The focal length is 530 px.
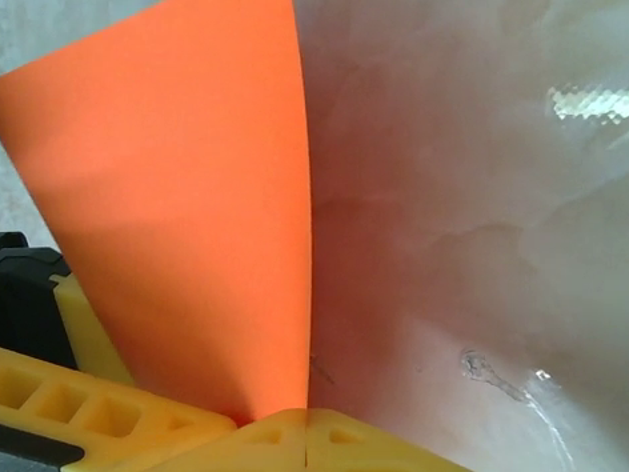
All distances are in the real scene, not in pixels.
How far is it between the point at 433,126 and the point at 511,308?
0.123ft

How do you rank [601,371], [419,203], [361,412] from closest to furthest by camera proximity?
[601,371]
[419,203]
[361,412]

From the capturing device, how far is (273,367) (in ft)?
0.334

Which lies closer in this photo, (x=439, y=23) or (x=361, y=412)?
(x=439, y=23)

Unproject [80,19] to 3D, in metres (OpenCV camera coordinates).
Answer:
(-0.098, -0.091, 0.218)

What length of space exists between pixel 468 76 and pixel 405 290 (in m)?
0.046

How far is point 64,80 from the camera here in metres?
0.094

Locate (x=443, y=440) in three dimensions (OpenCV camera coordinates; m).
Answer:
(0.028, 0.045, 0.116)

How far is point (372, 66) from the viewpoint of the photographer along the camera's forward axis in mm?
110

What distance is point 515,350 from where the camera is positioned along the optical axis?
9.8 centimetres

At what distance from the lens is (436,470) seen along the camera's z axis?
0.226ft

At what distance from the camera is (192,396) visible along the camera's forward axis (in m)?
0.114

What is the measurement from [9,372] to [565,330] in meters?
0.107

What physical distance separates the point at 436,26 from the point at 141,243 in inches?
2.71

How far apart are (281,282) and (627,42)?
0.065 meters

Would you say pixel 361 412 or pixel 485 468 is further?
pixel 361 412

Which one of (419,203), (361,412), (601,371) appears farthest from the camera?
(361,412)

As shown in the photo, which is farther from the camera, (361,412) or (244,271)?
(361,412)

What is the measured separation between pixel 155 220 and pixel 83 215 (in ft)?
0.058

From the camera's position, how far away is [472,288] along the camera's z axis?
10.3 centimetres

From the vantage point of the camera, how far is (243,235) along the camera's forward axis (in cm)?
9.2

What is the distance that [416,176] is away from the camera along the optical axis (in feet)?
0.352

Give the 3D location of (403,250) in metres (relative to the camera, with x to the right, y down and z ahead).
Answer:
(0.019, 0.003, 0.113)
